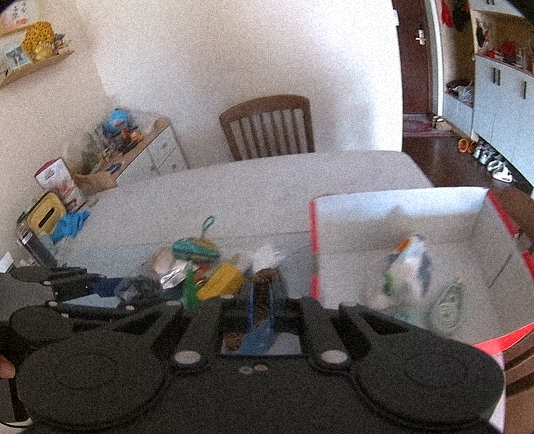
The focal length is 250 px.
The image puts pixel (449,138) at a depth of 198.4cm.
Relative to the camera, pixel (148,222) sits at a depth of 58.4cm.
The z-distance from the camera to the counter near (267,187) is 57.0cm.
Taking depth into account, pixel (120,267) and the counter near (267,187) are 38.5cm apart.
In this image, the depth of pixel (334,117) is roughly 119.4cm.
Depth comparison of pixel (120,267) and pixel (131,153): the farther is pixel (131,153).
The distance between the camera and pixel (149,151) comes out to 109.2cm.
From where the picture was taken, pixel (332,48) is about 93.9cm away.
